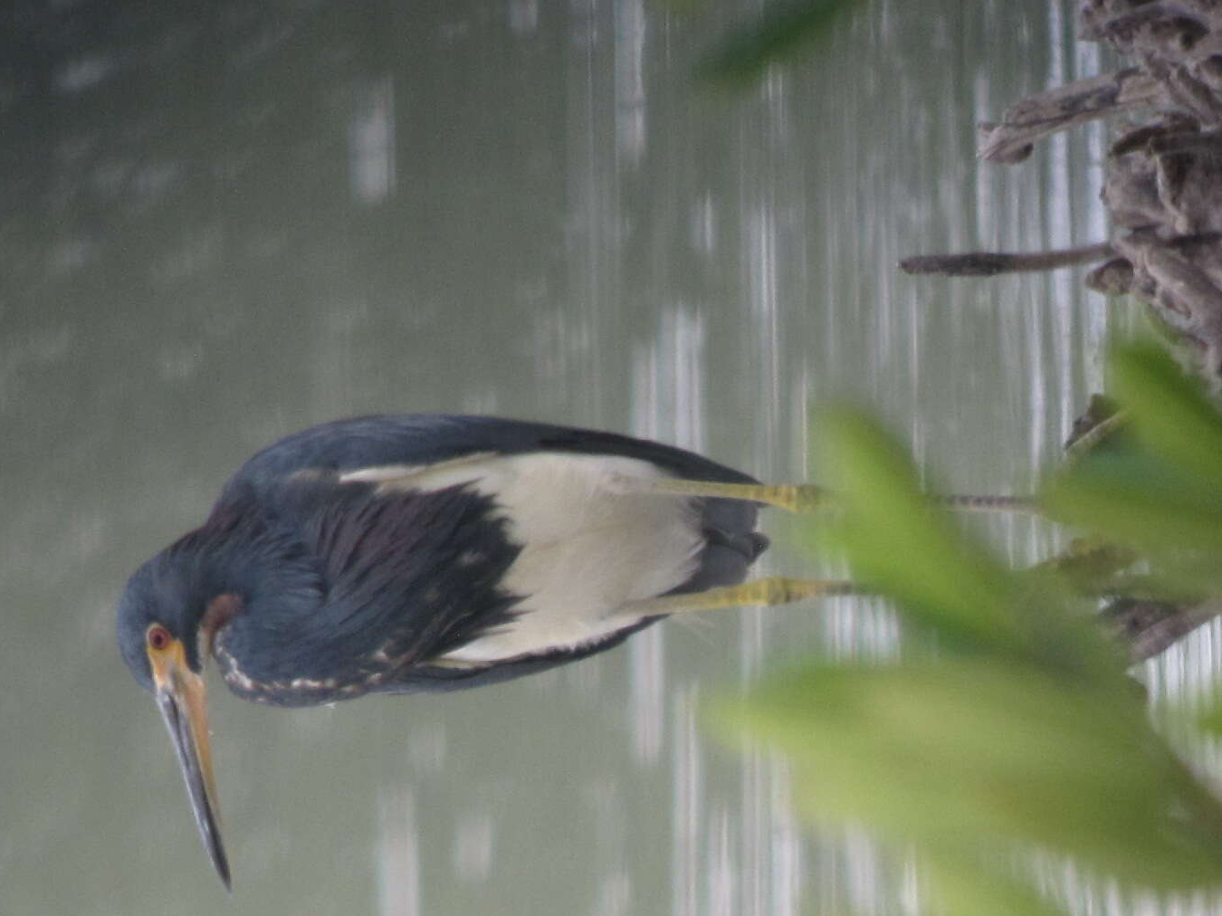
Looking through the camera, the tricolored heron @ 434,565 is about 0.964 m away.
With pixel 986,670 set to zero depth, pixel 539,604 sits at 0.599 m.
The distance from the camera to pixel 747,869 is 1.404 m.
